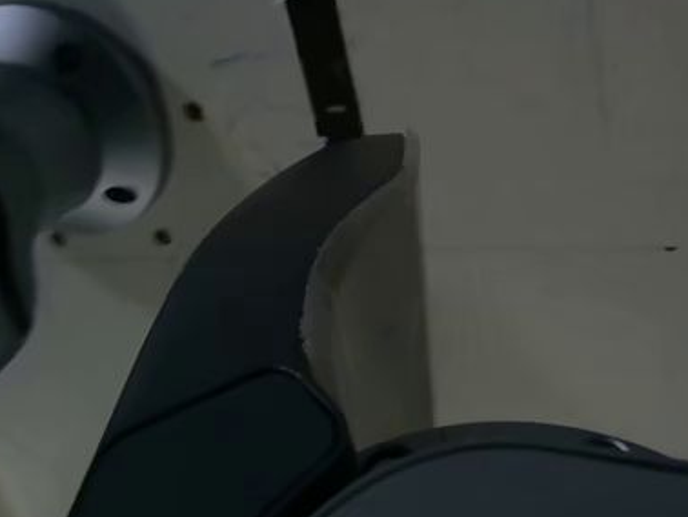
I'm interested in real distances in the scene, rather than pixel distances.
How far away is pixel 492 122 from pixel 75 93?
6.58 inches

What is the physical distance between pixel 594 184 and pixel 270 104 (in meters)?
0.13

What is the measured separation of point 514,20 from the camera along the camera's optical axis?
0.802 feet

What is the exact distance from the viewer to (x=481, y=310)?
0.32 metres

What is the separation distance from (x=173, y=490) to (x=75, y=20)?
270 mm

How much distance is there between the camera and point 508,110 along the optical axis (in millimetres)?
263

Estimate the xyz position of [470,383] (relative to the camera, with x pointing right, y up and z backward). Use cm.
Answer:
(6.1, -5.9, -34.1)

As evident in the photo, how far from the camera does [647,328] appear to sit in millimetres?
297

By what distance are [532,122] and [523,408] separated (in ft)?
0.48

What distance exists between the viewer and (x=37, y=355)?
42.1 cm

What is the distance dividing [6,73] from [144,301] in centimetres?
13.3

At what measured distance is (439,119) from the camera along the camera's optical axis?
273mm

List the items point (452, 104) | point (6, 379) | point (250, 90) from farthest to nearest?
1. point (6, 379)
2. point (250, 90)
3. point (452, 104)

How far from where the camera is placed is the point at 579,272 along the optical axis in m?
0.29

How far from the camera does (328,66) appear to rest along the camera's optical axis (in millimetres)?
275

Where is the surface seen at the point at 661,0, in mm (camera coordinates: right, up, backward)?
(108, 87, -226)

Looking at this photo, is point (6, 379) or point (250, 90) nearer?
point (250, 90)

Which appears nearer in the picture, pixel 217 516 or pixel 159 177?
pixel 217 516

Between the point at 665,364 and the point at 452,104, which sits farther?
the point at 665,364

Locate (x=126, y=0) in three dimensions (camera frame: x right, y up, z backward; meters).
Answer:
(-0.086, 0.103, -0.285)

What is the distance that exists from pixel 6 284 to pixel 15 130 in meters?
0.06

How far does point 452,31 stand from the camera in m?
0.25

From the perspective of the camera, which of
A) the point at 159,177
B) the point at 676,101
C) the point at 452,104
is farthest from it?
the point at 159,177
